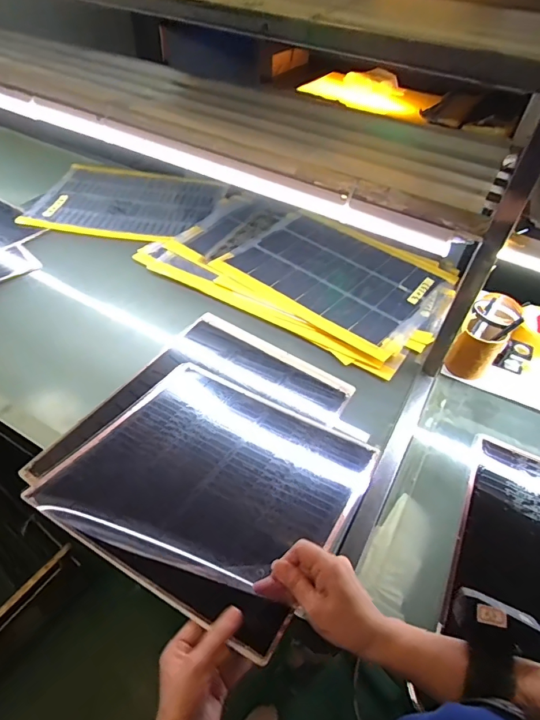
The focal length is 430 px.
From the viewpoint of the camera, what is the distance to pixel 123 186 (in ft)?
4.356

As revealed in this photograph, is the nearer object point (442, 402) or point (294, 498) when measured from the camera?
point (294, 498)

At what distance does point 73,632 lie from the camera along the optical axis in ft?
3.882

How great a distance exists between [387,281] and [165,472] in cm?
70.3

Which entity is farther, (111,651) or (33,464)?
(111,651)

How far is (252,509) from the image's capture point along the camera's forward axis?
0.587 metres

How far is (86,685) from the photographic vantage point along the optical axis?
45.37 inches

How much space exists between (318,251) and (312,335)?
13.84 inches

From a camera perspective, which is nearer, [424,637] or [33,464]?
[424,637]

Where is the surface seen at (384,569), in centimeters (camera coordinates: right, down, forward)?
(16.0, 29.3, 60.5)

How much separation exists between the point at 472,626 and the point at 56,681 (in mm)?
1202

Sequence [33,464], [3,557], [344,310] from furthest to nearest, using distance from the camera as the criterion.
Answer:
1. [3,557]
2. [344,310]
3. [33,464]

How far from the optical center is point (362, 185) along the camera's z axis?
2.266 feet

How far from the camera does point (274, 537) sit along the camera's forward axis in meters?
0.554

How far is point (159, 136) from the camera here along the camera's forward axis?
85.0 cm

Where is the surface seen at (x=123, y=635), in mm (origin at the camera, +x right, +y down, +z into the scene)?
(-413, 778, 1219)

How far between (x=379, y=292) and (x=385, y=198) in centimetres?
36.2

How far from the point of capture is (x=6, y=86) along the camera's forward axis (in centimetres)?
96.3

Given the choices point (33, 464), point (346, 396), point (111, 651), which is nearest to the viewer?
point (33, 464)

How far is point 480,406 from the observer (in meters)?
0.836

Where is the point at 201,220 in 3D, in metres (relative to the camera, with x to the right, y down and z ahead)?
(-0.189, -0.384, 1.186)

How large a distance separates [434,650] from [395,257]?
2.963 ft

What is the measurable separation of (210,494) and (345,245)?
0.775 metres
